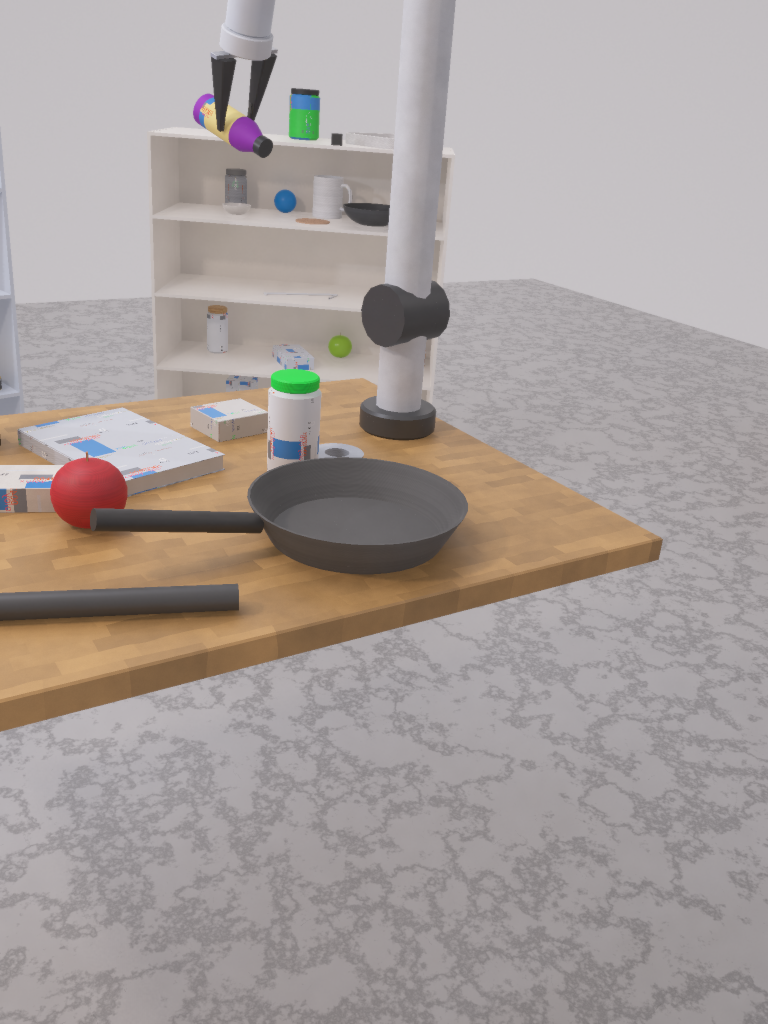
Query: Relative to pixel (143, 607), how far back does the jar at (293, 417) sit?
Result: 0.9 ft
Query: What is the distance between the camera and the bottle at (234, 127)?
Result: 4.8 ft
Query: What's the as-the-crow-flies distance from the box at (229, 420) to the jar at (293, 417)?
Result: 0.6 ft
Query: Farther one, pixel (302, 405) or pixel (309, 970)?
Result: pixel (309, 970)
